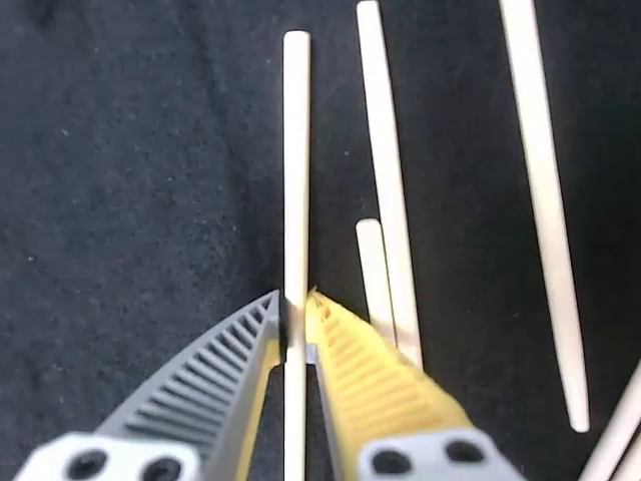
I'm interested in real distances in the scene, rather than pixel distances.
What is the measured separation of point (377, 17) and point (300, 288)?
0.268 ft

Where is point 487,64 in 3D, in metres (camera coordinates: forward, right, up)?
(0.121, 0.047, 0.045)

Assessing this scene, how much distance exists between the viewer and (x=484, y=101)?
12.4cm

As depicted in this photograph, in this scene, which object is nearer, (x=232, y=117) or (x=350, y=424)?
(x=350, y=424)

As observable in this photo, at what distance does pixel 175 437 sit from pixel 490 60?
11.6cm

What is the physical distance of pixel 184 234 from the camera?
15.0 cm

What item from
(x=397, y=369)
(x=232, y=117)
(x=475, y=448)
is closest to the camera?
(x=475, y=448)

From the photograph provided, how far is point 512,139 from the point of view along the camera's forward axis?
0.416 ft

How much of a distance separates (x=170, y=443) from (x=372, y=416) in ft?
0.122

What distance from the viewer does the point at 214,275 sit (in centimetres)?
15.3

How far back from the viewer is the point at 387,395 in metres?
0.093

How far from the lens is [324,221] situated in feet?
0.471

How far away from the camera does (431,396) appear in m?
0.092

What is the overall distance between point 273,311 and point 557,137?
9.1cm

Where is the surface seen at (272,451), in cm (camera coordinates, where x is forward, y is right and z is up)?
(16.4, -1.3, -7.8)

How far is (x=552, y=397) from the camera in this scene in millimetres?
150

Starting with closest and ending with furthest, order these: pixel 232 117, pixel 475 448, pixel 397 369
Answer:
pixel 475 448, pixel 397 369, pixel 232 117

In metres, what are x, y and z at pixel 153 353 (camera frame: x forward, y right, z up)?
(0.164, -0.056, -0.042)

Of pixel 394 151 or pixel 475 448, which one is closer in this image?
pixel 475 448

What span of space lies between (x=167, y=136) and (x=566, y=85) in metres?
0.114

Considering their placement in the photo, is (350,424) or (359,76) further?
(359,76)

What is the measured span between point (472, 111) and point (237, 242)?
3.18 inches

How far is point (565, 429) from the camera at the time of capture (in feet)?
0.503
